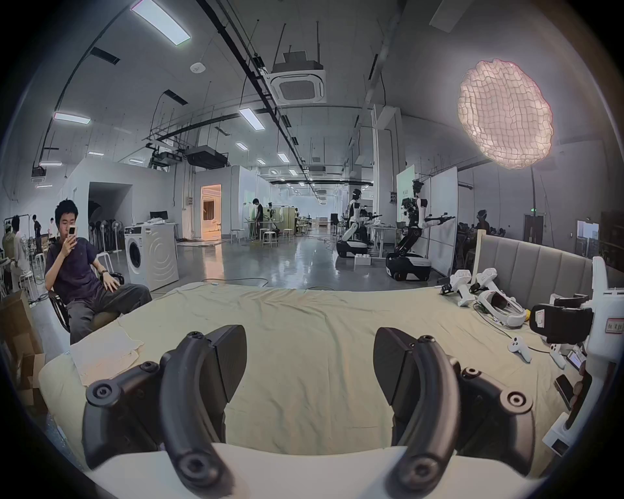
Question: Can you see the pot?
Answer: no

